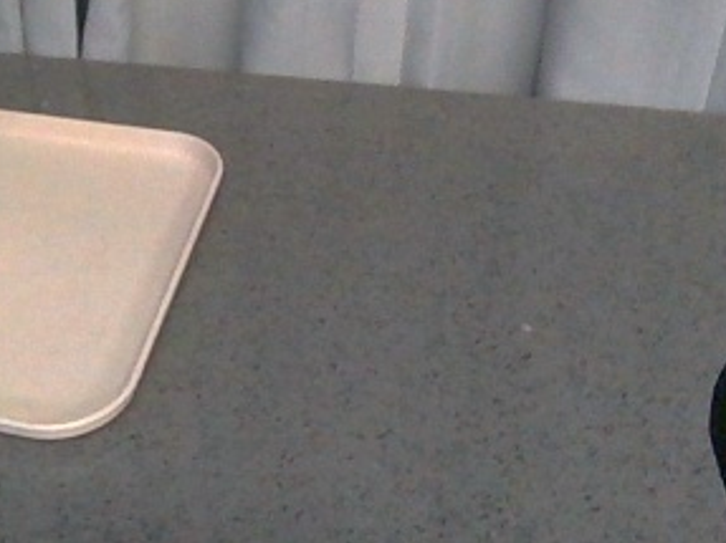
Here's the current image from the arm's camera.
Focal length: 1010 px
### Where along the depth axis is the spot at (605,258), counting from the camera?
52.4 cm

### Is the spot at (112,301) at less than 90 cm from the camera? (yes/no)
yes

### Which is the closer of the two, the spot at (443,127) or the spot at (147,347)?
the spot at (147,347)

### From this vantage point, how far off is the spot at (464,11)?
63.3 cm

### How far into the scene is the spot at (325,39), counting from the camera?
63.1 cm

